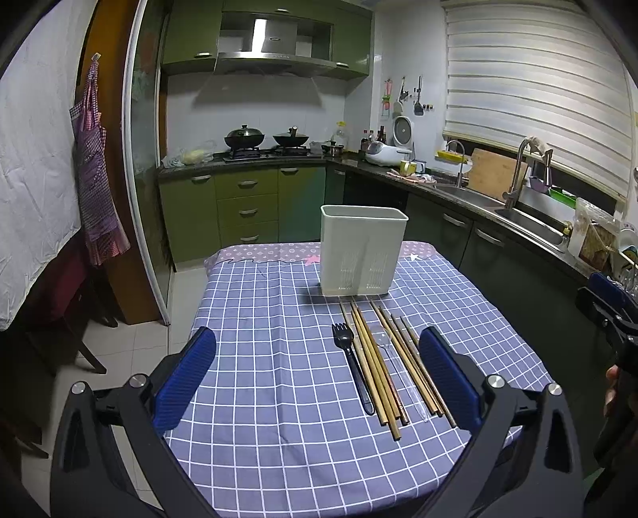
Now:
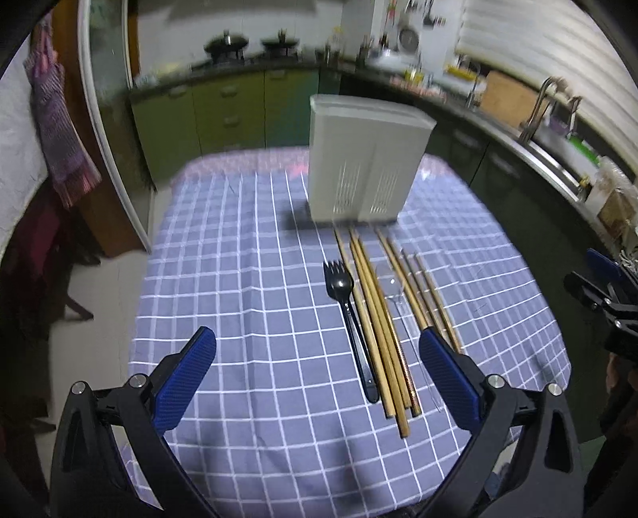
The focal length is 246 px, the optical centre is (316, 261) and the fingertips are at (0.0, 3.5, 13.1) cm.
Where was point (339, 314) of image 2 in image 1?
[344, 357]
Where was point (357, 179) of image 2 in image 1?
[355, 265]
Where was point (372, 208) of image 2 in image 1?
[368, 285]
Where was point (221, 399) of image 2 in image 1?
[255, 410]
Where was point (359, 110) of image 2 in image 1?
[356, 212]
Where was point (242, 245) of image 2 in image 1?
[271, 312]
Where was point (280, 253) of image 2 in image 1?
[300, 318]
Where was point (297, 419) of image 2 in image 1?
[312, 425]
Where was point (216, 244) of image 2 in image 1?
[251, 310]
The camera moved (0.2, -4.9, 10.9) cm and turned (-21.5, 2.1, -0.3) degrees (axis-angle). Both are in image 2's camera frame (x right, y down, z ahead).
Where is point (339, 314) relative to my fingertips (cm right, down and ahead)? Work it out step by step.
In image 1: (344, 357)
Lens distortion: too large to triangulate
Estimated depth ≈ 25.4 cm
Right of the camera ≈ 2.5 cm
Down from the camera ≈ 5.6 cm
Offset = (right, down, depth) - fingertips = (2.5, 5.6, 25.4) - (0.0, 3.5, 13.1) = (2.5, 2.1, 12.3) cm
If I closed now, would that point be between the fingertips? no
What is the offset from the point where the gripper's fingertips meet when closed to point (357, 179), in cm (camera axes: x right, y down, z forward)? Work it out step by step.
In image 1: (355, 265)
Lens distortion: too large to triangulate
Estimated depth ≈ 28.6 cm
Right of the camera ≈ 5.0 cm
Down from the camera ≈ -10.0 cm
Offset = (right, down, depth) - fingertips = (5.0, -10.0, 28.6) - (0.0, 3.5, 13.1) = (5.0, -13.5, 15.5) cm
If I closed now, would that point be between the fingertips? no
